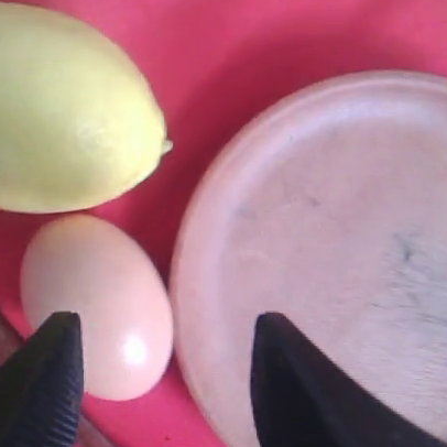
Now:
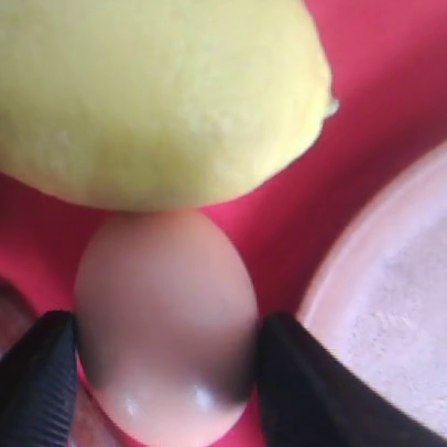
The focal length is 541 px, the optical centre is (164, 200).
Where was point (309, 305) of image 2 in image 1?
[183, 244]
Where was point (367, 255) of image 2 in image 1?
[220, 204]
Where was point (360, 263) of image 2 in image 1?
[216, 210]
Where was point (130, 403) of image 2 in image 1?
moved
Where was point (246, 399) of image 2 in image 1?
on the gripper
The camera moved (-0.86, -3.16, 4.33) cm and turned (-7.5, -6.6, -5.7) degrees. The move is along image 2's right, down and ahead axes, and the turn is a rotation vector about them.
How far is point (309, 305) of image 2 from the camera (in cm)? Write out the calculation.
In image 1: (183, 244)
Lens distortion: small
Corrected for the turn = (183, 244) rotated by (7.5, 6.6, 5.7) degrees = (245, 178)
Disparity in y = 178 − 305 = -127 px
Pixels from centre = 178 − 200 = -22 px
Depth = (focal length × move down − pixels from centre × move ahead) / disparity = (541 × (-3.16) − (-22) × 4.33) / (-127) = (-1709.56 − (-95.26)) / (-127) = -1614.3 / (-127) = 12.7 cm
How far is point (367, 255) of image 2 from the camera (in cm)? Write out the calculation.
In image 1: (220, 204)
Lens distortion: small
Corrected for the turn = (220, 204) rotated by (7.5, 6.6, 5.7) degrees = (288, 141)
Disparity in y = 141 − 255 = -114 px
Pixels from centre = 141 − 200 = -59 px
Depth = (focal length × move down − pixels from centre × move ahead) / disparity = (541 × (-3.16) − (-59) × 4.33) / (-114) = (-1709.56 − (-255.47)) / (-114) = -1454.09 / (-114) = 12.8 cm
